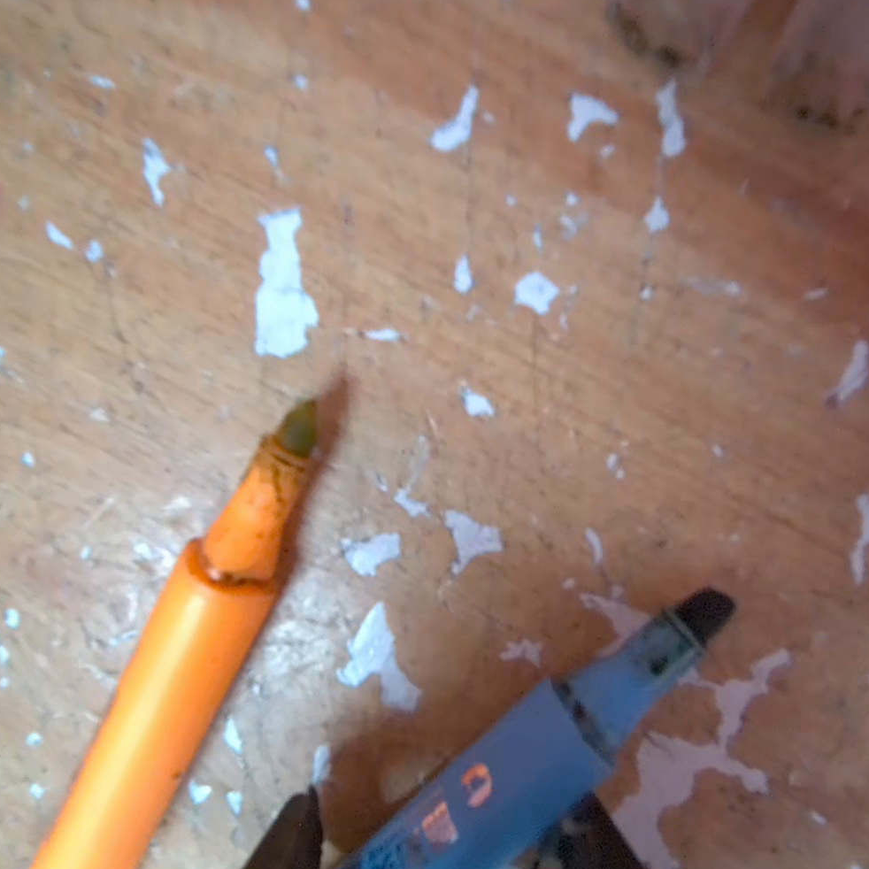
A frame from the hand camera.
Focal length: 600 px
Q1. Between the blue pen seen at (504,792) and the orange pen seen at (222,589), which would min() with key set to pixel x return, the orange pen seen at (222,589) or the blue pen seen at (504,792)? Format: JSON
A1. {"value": "the orange pen"}

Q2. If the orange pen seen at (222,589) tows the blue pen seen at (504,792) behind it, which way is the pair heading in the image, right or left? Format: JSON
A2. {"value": "left"}

